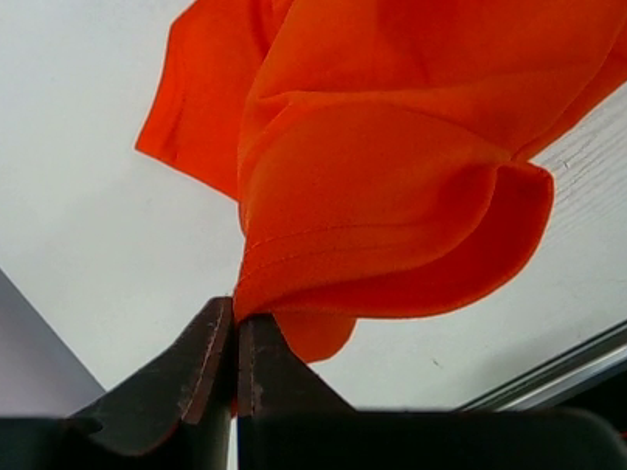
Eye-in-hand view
How long would a straight line from the point at (138, 79) to the point at (126, 332) be in inches? Number only. Answer: 7.3
Would you say the point at (126, 332) or the point at (138, 79) is farther from the camera? Answer: point at (126, 332)
Which is nearest the camera out of the point at (205, 326) and the point at (211, 115)? Answer: point at (205, 326)
At what distance from the camera does the point at (348, 145) appear in inches? Number only. Answer: 6.9
Would you say the point at (502, 360) or the point at (259, 394) is farther from the camera? Answer: point at (502, 360)
